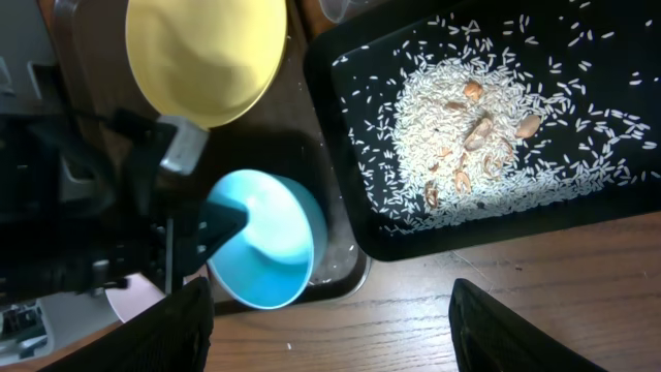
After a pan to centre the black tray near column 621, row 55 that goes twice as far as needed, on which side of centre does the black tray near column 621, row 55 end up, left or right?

left

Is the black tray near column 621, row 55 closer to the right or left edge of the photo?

right

